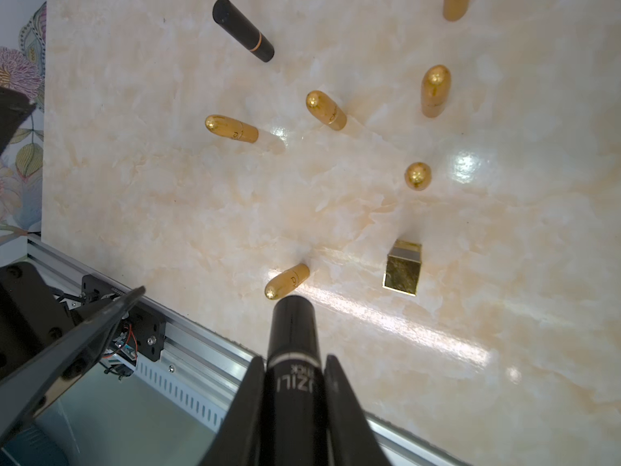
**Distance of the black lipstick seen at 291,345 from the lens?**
about 88 mm

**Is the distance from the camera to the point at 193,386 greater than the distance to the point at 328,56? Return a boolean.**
true

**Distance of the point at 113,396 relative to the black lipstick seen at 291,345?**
about 546 mm

